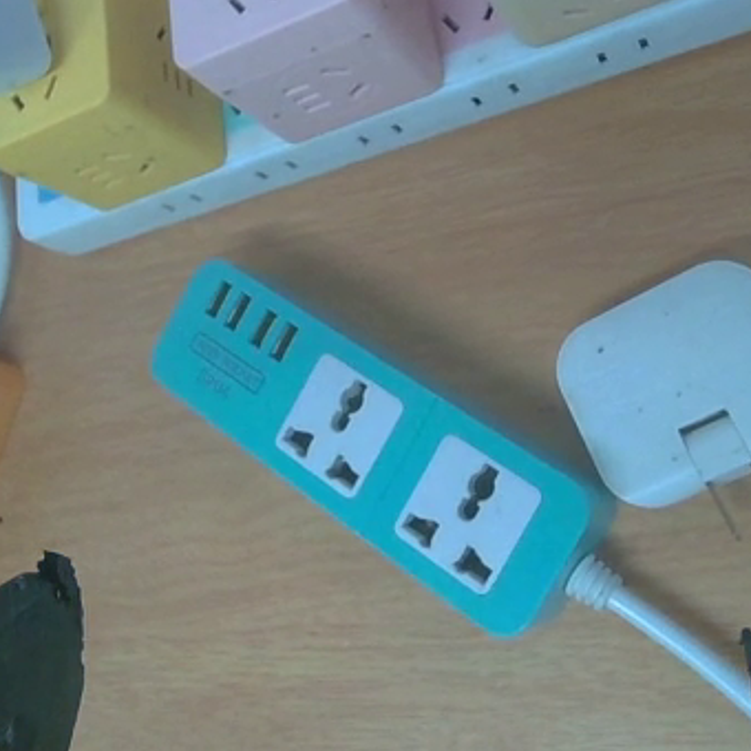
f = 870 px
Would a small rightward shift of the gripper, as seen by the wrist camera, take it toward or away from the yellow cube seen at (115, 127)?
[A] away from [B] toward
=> [A]
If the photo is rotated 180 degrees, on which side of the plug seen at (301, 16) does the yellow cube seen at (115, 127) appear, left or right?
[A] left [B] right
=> [B]
